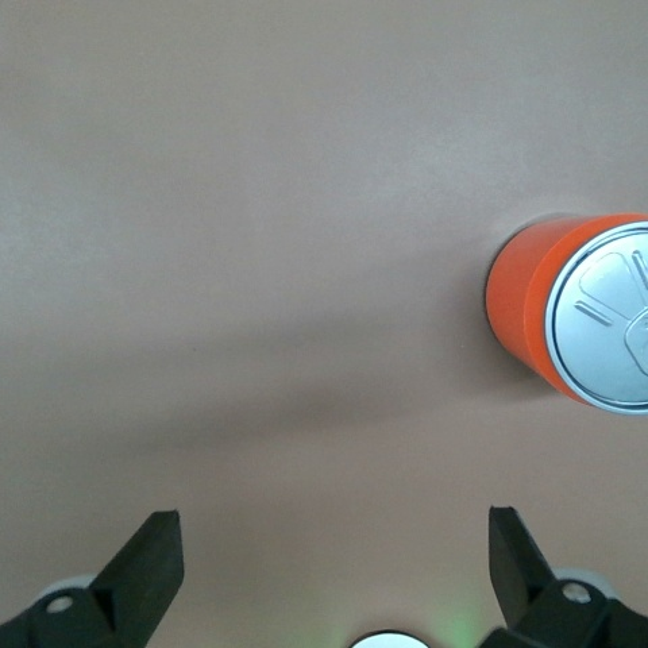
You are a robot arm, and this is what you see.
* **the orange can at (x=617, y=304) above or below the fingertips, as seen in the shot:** above
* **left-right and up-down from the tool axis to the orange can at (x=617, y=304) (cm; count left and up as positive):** [-21.7, 4.7]
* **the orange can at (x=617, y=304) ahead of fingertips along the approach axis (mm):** 270
